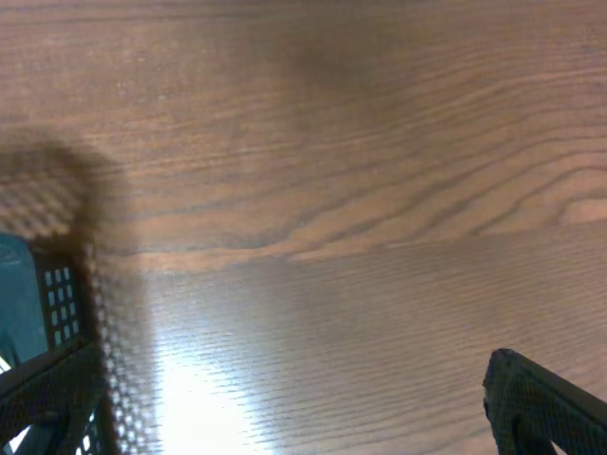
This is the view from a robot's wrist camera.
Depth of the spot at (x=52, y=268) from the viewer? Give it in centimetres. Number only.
24.4
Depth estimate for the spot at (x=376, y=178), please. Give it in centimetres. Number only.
32.2
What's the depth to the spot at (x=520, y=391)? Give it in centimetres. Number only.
8.3
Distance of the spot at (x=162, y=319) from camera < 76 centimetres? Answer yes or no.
Yes
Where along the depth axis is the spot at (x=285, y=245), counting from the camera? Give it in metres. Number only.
0.314
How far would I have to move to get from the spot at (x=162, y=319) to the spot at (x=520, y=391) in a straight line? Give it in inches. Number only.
10.6
